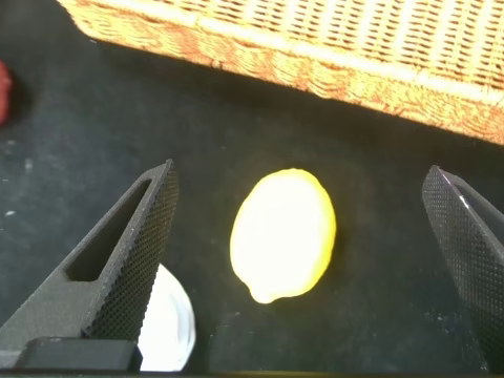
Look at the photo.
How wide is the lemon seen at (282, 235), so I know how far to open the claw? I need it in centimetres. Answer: 6.8
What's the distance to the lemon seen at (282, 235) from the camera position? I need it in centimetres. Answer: 21.1
